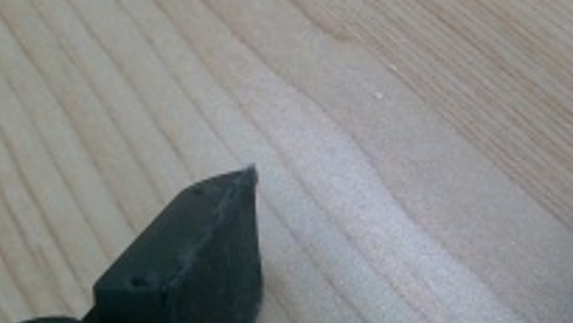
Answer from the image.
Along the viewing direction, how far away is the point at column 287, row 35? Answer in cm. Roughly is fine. 14 centimetres
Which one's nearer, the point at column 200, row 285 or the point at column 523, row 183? the point at column 200, row 285
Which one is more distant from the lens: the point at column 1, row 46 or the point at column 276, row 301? the point at column 1, row 46
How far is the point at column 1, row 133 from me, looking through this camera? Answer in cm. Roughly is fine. 14 centimetres
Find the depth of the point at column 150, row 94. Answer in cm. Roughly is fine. 14 centimetres
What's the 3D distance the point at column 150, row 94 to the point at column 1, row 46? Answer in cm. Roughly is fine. 4 centimetres
